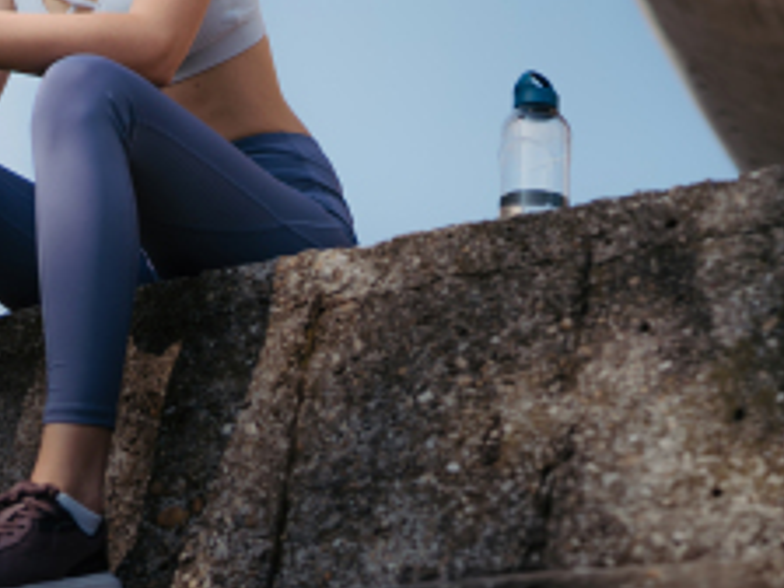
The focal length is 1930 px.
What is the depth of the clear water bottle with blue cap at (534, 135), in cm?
534.4
